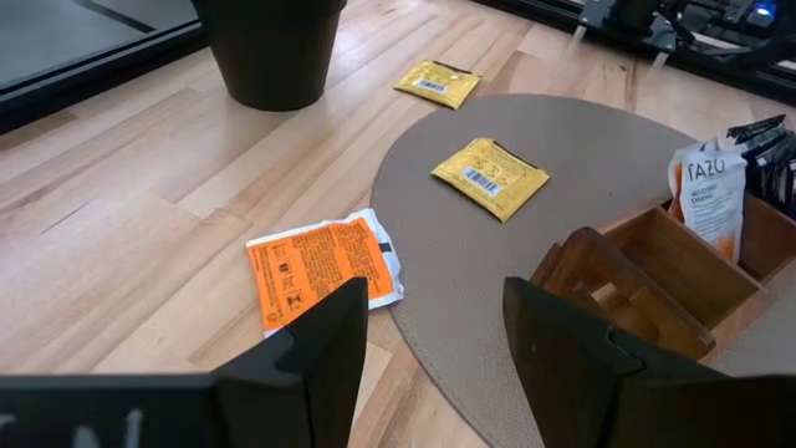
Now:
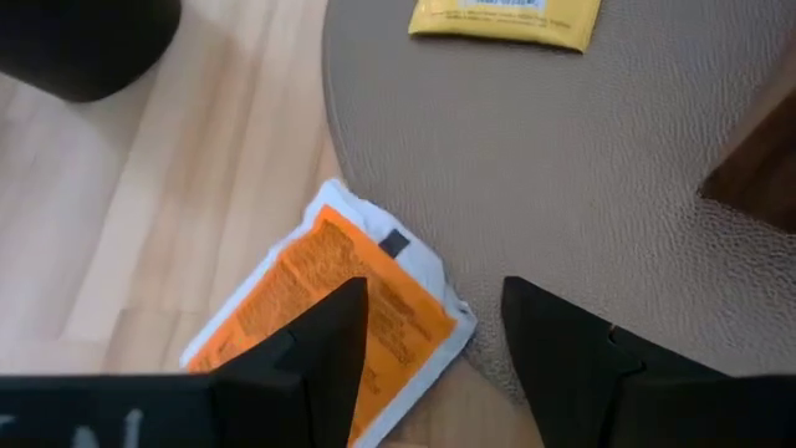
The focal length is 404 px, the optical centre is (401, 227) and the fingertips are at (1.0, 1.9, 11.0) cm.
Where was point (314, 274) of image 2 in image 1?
[342, 238]
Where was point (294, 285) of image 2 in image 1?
[330, 238]
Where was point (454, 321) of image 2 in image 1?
[392, 290]
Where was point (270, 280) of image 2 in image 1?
[318, 231]
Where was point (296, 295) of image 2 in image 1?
[329, 243]
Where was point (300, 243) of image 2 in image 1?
[341, 225]
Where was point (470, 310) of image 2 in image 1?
[401, 291]
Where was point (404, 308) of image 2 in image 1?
[375, 274]
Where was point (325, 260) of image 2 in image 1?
[350, 236]
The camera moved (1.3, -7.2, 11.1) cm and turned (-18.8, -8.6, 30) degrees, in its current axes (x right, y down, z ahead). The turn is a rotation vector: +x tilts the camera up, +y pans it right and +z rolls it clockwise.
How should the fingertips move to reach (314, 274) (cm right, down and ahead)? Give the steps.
Match in image 1: (342, 238)
Lens distortion: small
With the camera's turn undone = (342, 238) rotated by (18.8, 8.6, -30) degrees = (379, 122)
Disparity in y = 122 − 274 = -152 px
Pixels from centre = 122 − 227 = -105 px
Depth = (focal length × move down − pixels from centre × move ahead) ÷ disparity = (404 × (-7.2) − (-105) × 11.1) ÷ (-152) = (-2908.8 − (-1165.5)) ÷ (-152) = -1743.3 ÷ (-152) = 11.5 cm
Right of the camera = (x − centre x) × depth ÷ focal length = (314 − 401) × 11.5 ÷ 404 = -2.5 cm
Down from the camera = (y − centre y) × depth ÷ focal length = (274 − 227) × 11.5 ÷ 404 = 1.3 cm
From the fingertips = (right, down, depth) − fingertips = (-2.5, 1.3, 11.5) − (1.0, 1.9, 11.0) = (-3.5, -0.6, 0.5) cm
Is that point where the fingertips would close? maybe
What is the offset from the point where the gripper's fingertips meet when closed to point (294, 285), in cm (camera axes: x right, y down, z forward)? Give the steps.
Match in image 1: (330, 238)
Lens distortion: small
With the camera's turn undone = (330, 238) rotated by (18.8, 8.6, -30) degrees = (368, 128)
Disparity in y = 128 − 285 = -157 px
Pixels from centre = 128 − 227 = -99 px
Depth = (focal length × move down − pixels from centre × move ahead) ÷ disparity = (404 × (-7.2) − (-99) × 11.1) ÷ (-157) = (-2908.8 − (-1098.9)) ÷ (-157) = -1809.9 ÷ (-157) = 11.5 cm
Right of the camera = (x − centre x) × depth ÷ focal length = (294 − 401) × 11.5 ÷ 404 = -3.0 cm
Down from the camera = (y − centre y) × depth ÷ focal length = (285 − 227) × 11.5 ÷ 404 = 1.7 cm
From the fingertips = (right, down, depth) − fingertips = (-3.0, 1.7, 11.5) − (1.0, 1.9, 11.0) = (-4.0, -0.2, 0.5) cm
Is that point where the fingertips would close? maybe
